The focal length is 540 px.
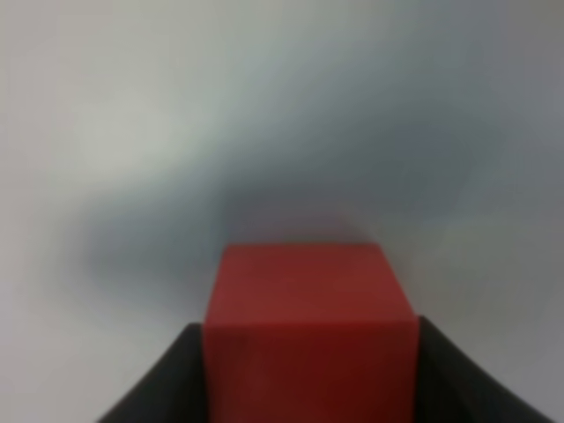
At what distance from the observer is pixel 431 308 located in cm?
14.8

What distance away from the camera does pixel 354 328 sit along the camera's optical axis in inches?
4.10

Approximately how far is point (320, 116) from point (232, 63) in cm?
2.4

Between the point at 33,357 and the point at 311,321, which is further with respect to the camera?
the point at 33,357

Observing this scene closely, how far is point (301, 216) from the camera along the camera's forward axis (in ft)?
0.450

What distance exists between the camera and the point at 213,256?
0.139 meters

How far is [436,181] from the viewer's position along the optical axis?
13.6cm

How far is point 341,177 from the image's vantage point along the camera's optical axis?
13.5 centimetres

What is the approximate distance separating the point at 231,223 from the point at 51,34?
5.9cm

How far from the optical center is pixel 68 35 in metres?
0.121

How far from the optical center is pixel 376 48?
0.125 meters

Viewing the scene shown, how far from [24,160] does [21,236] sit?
0.019 m

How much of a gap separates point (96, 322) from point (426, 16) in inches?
4.41

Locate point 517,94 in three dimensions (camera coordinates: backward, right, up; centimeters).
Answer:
(-13.1, 5.6, 2.8)

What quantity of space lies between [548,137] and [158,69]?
96 mm

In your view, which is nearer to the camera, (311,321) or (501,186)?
(311,321)

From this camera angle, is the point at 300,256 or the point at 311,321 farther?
the point at 300,256

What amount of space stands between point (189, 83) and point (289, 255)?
0.156ft

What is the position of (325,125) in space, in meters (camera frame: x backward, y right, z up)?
(-0.130, 0.010, 0.021)

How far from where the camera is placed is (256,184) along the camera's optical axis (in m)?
0.134

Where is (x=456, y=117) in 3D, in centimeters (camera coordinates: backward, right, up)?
(-13.2, 4.2, 2.3)
